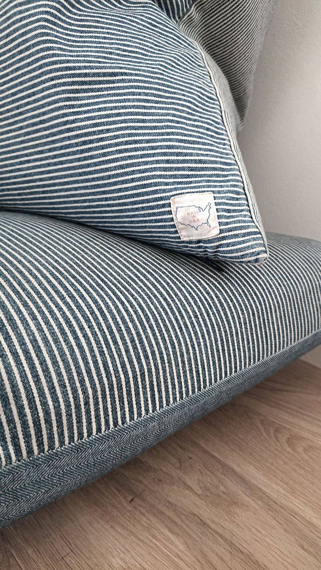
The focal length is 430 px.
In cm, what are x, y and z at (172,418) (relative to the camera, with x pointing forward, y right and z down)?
(41, 1, 13)

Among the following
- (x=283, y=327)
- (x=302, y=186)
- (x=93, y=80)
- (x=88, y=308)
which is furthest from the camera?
(x=302, y=186)

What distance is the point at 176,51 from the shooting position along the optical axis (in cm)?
49

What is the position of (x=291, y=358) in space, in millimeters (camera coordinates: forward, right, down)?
(569, 174, 97)

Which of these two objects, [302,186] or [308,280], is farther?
[302,186]

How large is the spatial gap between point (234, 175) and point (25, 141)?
0.24m

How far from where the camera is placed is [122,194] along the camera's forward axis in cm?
44

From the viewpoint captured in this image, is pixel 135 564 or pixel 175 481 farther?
pixel 175 481

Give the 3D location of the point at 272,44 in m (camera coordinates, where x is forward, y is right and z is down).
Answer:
(0.90, 0.23, -0.50)

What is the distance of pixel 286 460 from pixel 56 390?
328 millimetres

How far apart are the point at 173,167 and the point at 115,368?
203 millimetres

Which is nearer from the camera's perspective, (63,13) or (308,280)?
(63,13)

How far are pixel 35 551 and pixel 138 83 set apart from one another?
46 cm

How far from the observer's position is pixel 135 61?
0.45 metres

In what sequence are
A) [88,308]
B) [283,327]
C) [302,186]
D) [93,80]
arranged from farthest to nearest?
[302,186] > [283,327] > [93,80] > [88,308]

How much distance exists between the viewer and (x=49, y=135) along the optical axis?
0.46 meters

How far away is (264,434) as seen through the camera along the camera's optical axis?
56cm

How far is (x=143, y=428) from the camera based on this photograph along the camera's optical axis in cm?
38

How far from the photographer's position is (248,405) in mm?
620

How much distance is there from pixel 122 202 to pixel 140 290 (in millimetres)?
103

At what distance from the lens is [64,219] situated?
0.53m

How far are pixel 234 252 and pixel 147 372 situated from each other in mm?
148

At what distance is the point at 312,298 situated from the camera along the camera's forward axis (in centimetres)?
56
